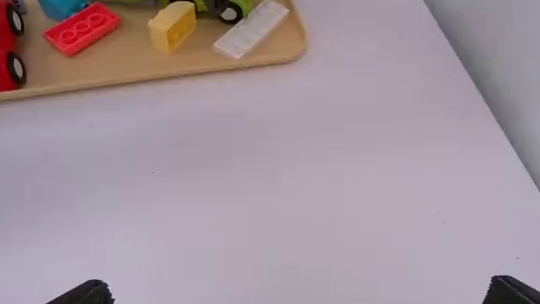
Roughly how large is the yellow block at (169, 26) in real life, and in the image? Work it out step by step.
Real span: about 5.6 cm
Edge pixels: (152, 44), (193, 4)
Span in the image = sqrt((193 - 152)^2 + (44 - 4)^2) = 57 px
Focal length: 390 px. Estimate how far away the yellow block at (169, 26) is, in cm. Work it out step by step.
Distance = focal length * real span / span in the image = 390 * 5.6 / 57 = 38.3 cm
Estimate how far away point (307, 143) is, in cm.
36.5
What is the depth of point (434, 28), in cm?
47.9
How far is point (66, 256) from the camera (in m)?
0.285
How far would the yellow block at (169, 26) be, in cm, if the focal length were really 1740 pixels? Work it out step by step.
Distance = focal length * real span / span in the image = 1740 * 5.6 / 57 = 170.9 cm
